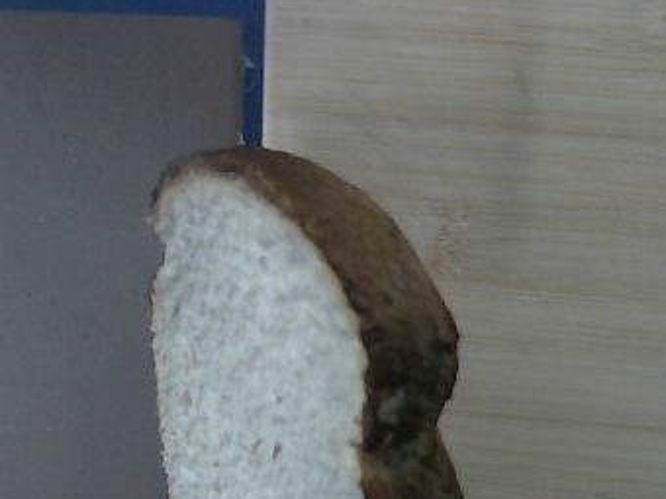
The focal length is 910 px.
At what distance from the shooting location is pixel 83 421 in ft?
0.892

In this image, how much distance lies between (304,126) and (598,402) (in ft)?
0.338

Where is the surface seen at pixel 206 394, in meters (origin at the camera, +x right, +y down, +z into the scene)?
(-0.025, 0.029, 0.181)

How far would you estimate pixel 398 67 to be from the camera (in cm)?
22.6

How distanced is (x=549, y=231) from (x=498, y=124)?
0.029m

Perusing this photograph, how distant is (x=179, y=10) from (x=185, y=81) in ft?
0.058

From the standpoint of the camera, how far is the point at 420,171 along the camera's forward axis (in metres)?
0.230

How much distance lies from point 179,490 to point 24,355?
100 millimetres

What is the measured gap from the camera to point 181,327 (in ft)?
0.610

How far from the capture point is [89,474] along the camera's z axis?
0.276 meters

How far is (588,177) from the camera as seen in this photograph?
224 mm

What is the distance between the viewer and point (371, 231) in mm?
165

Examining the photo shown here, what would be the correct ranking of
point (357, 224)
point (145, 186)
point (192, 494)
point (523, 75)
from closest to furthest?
point (357, 224) → point (192, 494) → point (523, 75) → point (145, 186)

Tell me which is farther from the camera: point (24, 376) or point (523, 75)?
point (24, 376)

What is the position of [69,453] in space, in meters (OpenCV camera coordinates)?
(-0.081, 0.063, 0.275)

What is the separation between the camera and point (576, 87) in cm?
22.1

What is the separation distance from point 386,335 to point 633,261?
100 mm

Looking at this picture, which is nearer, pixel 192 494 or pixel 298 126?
pixel 192 494

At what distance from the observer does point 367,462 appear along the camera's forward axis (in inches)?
5.87

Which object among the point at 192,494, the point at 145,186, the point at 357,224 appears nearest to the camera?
the point at 357,224

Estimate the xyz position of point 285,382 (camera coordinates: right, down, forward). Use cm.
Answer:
(-0.9, 2.4, 16.3)

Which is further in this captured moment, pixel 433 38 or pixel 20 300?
pixel 20 300

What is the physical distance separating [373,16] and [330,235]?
0.085 m
